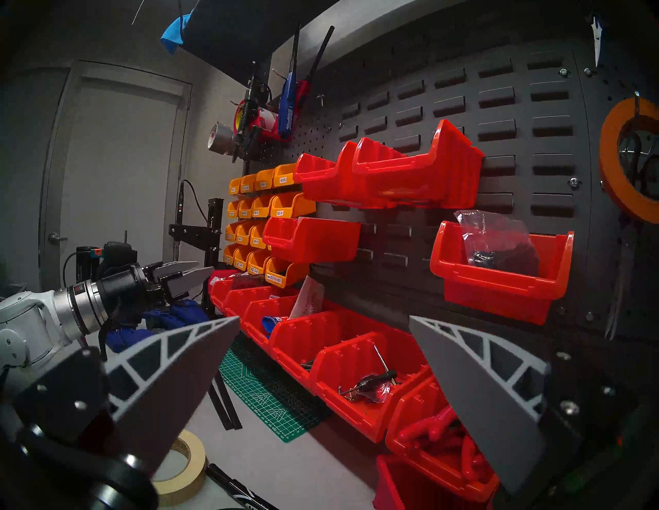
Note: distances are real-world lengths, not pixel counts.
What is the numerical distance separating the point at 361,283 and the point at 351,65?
48.0 cm

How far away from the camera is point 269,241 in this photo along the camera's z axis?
0.44 metres

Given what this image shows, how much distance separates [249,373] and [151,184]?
7.049 feet

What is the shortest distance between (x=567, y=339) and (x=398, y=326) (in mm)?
247

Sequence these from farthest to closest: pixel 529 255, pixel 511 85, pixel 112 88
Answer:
pixel 112 88 > pixel 511 85 > pixel 529 255

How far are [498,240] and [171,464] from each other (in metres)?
0.44

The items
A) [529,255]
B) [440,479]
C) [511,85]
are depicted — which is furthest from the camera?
[511,85]

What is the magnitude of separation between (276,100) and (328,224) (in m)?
0.60

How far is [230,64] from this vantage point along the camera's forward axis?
805mm

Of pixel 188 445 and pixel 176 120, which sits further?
pixel 176 120

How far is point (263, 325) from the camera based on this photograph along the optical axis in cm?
45.6

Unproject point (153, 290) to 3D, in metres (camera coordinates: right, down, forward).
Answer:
(-0.242, 0.053, 0.329)

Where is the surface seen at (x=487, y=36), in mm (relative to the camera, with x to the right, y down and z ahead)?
(246, -330, 300)

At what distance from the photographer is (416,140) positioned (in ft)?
1.30

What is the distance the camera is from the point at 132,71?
1.66m

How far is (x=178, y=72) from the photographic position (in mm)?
1926

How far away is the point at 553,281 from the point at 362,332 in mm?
322

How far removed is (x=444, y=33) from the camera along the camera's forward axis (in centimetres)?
35.2

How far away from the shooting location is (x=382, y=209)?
0.45 m

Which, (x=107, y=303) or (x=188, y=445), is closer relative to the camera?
(x=188, y=445)

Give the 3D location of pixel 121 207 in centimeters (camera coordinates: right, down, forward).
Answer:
(-165.5, -36.8, 183.0)

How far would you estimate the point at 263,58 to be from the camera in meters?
0.79
